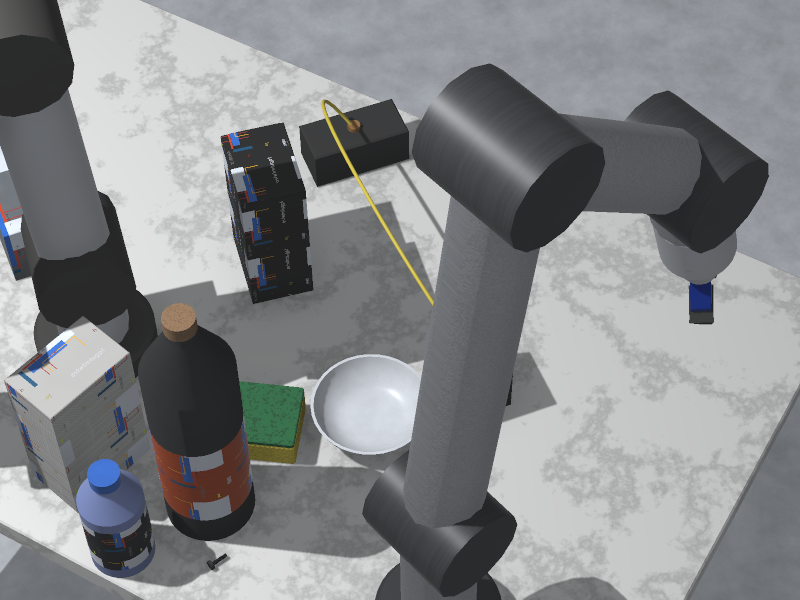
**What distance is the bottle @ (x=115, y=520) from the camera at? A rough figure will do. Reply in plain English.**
The range from the camera to the bottle @ (x=115, y=520) is 176 centimeters.

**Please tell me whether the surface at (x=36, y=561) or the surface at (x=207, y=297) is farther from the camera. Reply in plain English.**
Of the surface at (x=36, y=561) and the surface at (x=207, y=297), the one farther from the camera is the surface at (x=36, y=561).

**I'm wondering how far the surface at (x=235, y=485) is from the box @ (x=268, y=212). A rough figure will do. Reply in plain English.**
The distance separating the box @ (x=268, y=212) and the surface at (x=235, y=485) is roughly 29 centimeters.

